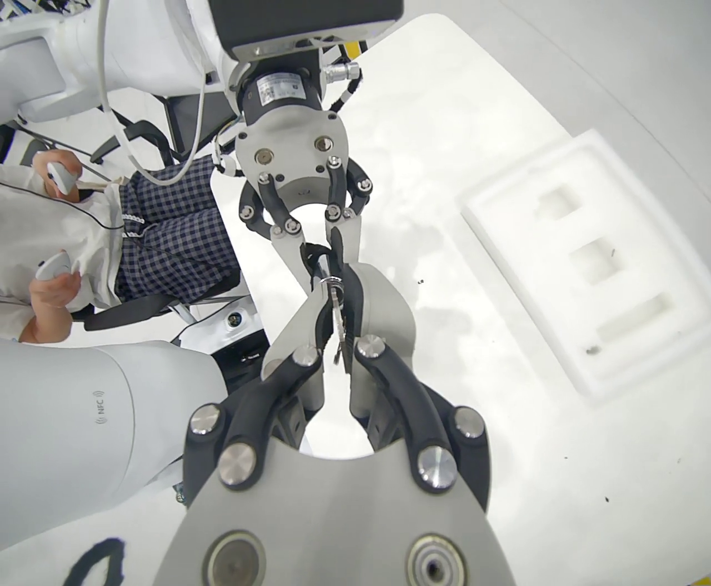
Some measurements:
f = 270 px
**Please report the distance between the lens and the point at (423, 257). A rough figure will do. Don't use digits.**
forty-three centimetres

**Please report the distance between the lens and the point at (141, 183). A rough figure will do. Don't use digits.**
seventy-two centimetres

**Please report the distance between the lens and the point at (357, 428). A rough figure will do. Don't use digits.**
forty-two centimetres

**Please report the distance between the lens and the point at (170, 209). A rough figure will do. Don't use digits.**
seventy-two centimetres

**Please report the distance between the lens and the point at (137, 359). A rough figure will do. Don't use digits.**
thirty-six centimetres

